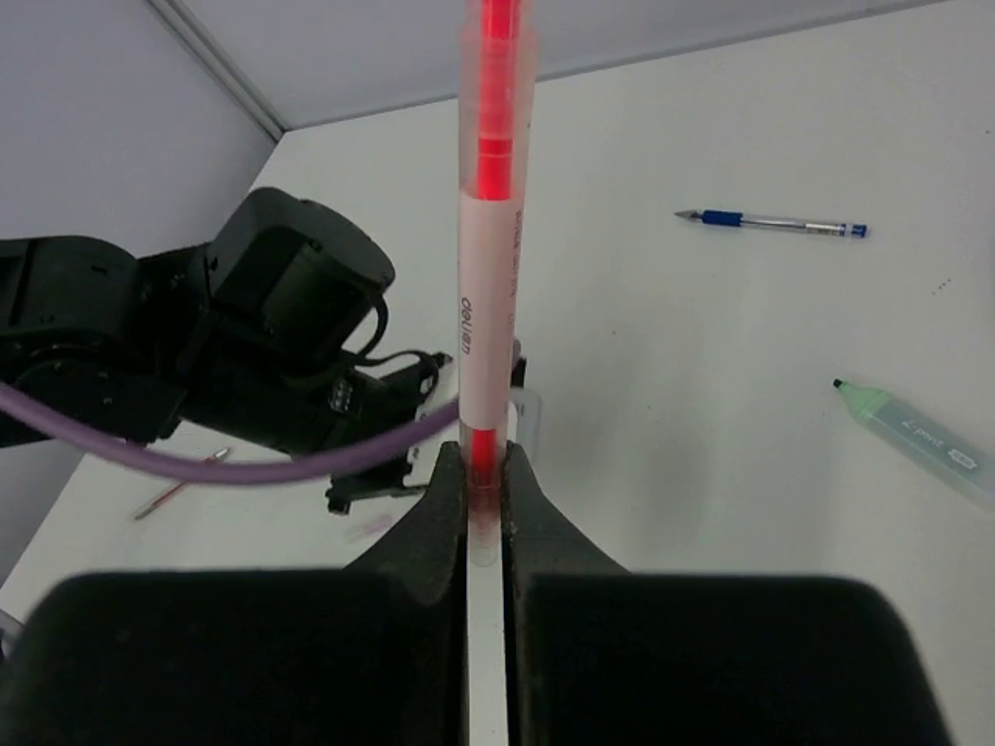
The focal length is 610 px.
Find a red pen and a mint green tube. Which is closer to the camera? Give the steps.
Red pen: at (490, 264), depth ~ 9.4 cm
Mint green tube: at (910, 440), depth ~ 32.8 cm
Compare the depths: 9.4 < 32.8
Answer: red pen
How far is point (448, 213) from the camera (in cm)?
63.2
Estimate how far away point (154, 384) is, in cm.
24.8
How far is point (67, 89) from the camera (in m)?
0.712
